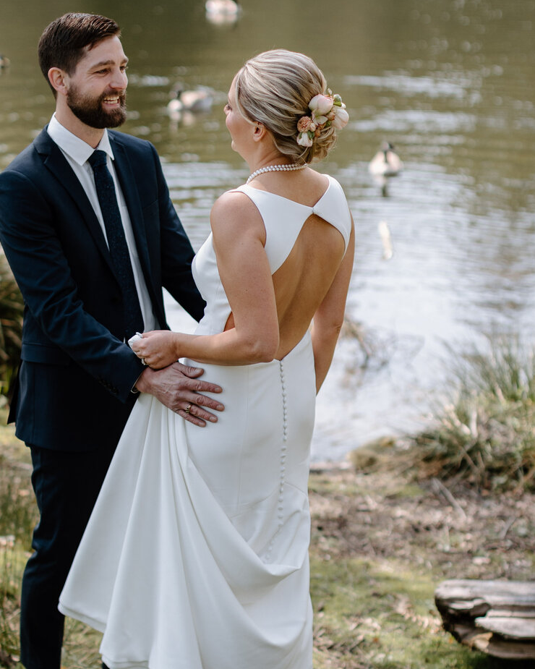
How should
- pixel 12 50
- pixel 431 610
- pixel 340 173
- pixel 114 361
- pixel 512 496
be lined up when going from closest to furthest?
pixel 114 361, pixel 431 610, pixel 512 496, pixel 340 173, pixel 12 50

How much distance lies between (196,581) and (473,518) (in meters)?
2.70

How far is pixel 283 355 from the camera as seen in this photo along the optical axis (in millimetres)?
3268

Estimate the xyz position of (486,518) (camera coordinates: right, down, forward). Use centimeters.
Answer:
(118, 99, 554)

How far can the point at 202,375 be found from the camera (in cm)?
323

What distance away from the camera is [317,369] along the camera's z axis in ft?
11.6

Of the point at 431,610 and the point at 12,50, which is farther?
the point at 12,50

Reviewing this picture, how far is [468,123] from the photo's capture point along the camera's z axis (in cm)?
1515

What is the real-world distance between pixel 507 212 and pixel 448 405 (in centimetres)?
573

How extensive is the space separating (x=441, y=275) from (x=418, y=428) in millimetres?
3732

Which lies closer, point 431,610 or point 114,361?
point 114,361

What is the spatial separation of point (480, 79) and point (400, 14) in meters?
5.30

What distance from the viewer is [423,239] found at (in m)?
11.2

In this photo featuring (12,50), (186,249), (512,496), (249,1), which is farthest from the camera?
(249,1)

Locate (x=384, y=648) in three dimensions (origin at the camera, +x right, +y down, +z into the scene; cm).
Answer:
(49, 132, 426)

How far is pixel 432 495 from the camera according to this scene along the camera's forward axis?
19.3 ft

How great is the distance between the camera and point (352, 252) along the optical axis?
341 centimetres

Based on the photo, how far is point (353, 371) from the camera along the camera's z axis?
844 centimetres

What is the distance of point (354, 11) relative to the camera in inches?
868

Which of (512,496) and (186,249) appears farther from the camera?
(512,496)

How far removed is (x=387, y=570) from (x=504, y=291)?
5442 mm

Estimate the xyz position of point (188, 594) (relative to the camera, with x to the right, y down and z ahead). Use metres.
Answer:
(-0.25, 0.83, 3.23)

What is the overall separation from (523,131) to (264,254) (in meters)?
12.6
